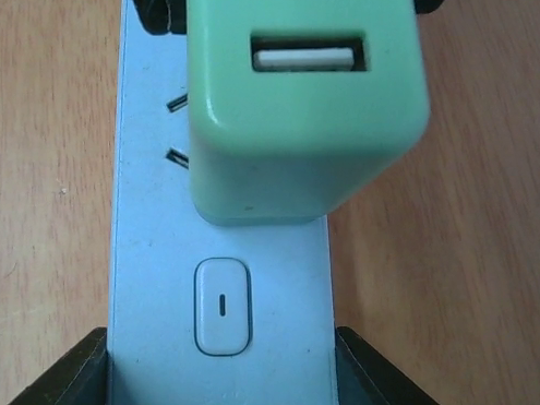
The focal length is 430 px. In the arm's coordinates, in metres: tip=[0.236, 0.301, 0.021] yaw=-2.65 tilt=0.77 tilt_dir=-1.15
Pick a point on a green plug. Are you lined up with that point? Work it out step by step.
Green plug: at (303, 104)
Where the gripper would land if lowered straight down: (221, 351)
Gap right in the picture ≈ 0.004 m
Gap up in the picture ≈ 0.025 m
Picture right, in the arm's axes = (cos(yaw), sin(yaw)) = (cos(-2.65), sin(-2.65)) = (-0.882, -0.472)
Picture up, in the arm's axes = (-sin(yaw), cos(yaw)) = (0.472, -0.882)
Move = gap right * picture right + gap up * picture up = 0.004 * (-0.882, -0.472) + 0.025 * (0.472, -0.882) = (0.008, -0.024) m
Target = tip + move = (0.236, 0.301) + (0.008, -0.024) = (0.244, 0.277) m
Distance to move = sqrt(0.008^2 + (-0.024)^2) = 0.025 m
Lined up (within 0.02 m)? 0.025 >= 0.02, so no
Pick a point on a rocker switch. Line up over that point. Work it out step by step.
Rocker switch: at (223, 307)
Where the gripper would land if lowered straight down: (221, 351)
Gap right in the picture ≈ -0.001 m
Gap up in the picture ≈ 0.009 m
Picture right, in the arm's axes = (cos(yaw), sin(yaw)) = (cos(-2.65), sin(-2.65)) = (-0.882, -0.472)
Picture up, in the arm's axes = (-sin(yaw), cos(yaw)) = (0.472, -0.882)
Move = gap right * picture right + gap up * picture up = -0.001 * (-0.882, -0.472) + 0.009 * (0.472, -0.882) = (0.005, -0.007) m
Target = tip + move = (0.236, 0.301) + (0.005, -0.007) = (0.241, 0.294) m
Distance to move = sqrt(0.005^2 + (-0.007)^2) = 0.009 m
Lined up already (within 0.02 m)? 0.009 < 0.02, so yes
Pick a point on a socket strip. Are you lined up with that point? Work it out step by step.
Socket strip: at (158, 267)
Where the gripper would land if lowered straight down: (221, 351)
Gap right in the picture ≈ -0.013 m
Gap up in the picture ≈ 0.015 m
Picture right, in the arm's axes = (cos(yaw), sin(yaw)) = (cos(-2.65), sin(-2.65)) = (-0.882, -0.472)
Picture up, in the arm's axes = (-sin(yaw), cos(yaw)) = (0.472, -0.882)
Move = gap right * picture right + gap up * picture up = -0.013 * (-0.882, -0.472) + 0.015 * (0.472, -0.882) = (0.019, -0.007) m
Target = tip + move = (0.236, 0.301) + (0.019, -0.007) = (0.255, 0.294) m
Distance to move = sqrt(0.019^2 + (-0.007)^2) = 0.02025 m
Lined up (within 0.02 m)? 0.02025 >= 0.02, so no
